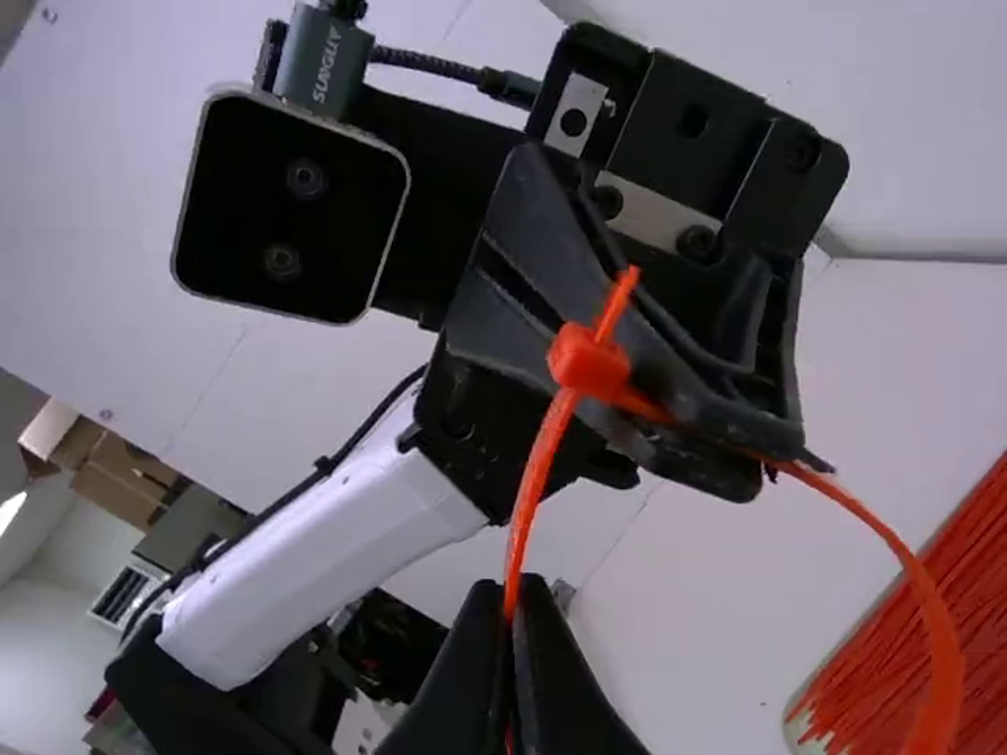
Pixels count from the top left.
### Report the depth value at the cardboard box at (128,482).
103.9 in

